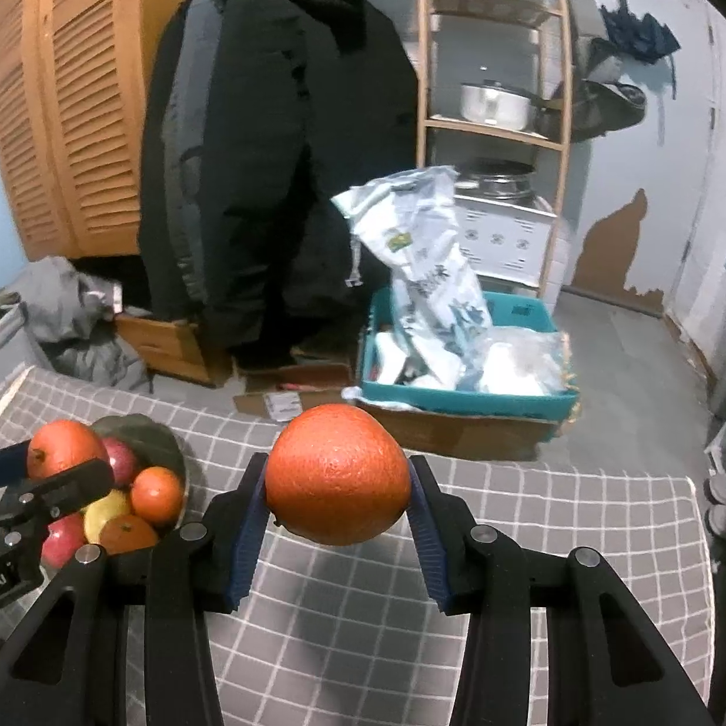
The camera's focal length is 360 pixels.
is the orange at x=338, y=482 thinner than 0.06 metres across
Yes
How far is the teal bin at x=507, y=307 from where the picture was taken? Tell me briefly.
About 0.671 metres.
